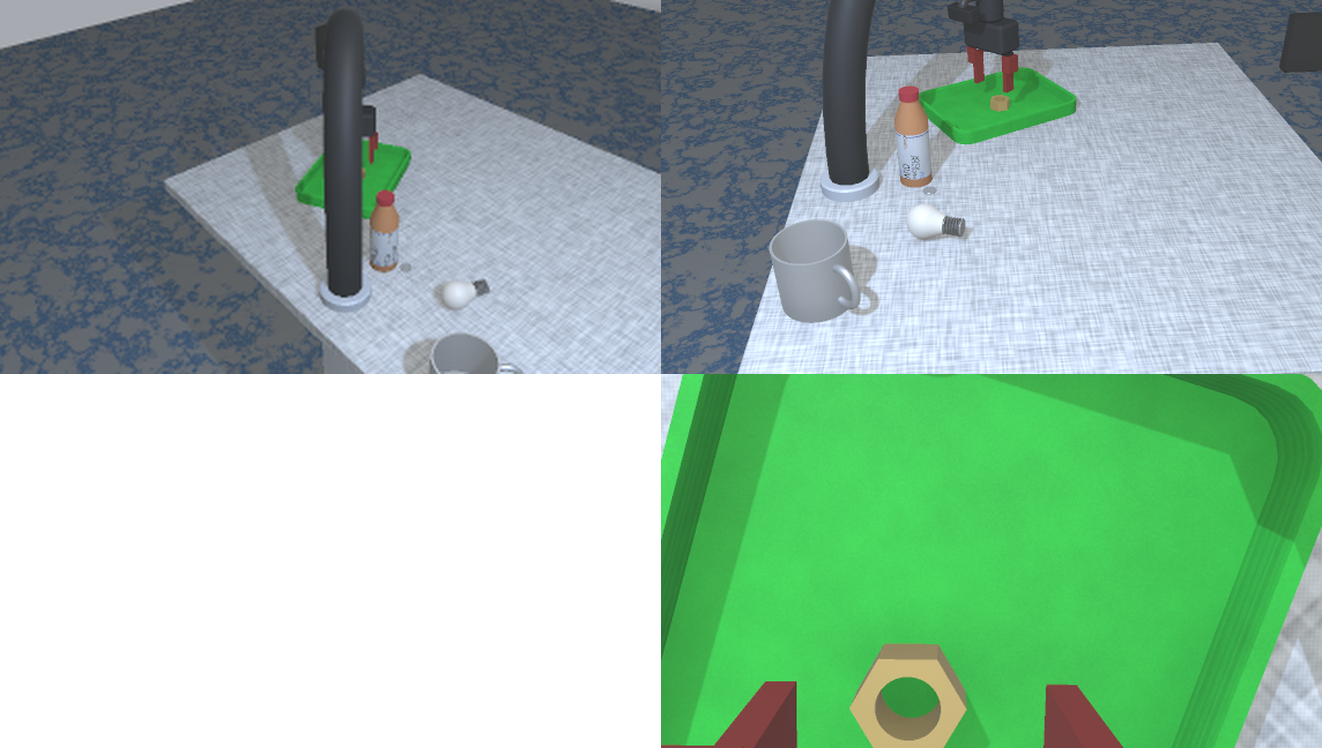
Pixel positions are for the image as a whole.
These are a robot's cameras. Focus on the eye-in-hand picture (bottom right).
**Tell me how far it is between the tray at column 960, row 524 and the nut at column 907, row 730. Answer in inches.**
about 3 in

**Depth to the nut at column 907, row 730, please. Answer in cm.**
about 18 cm

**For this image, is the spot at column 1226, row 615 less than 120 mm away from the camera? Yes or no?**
no

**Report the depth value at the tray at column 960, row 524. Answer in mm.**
about 182 mm

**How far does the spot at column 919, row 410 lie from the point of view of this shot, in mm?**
about 175 mm

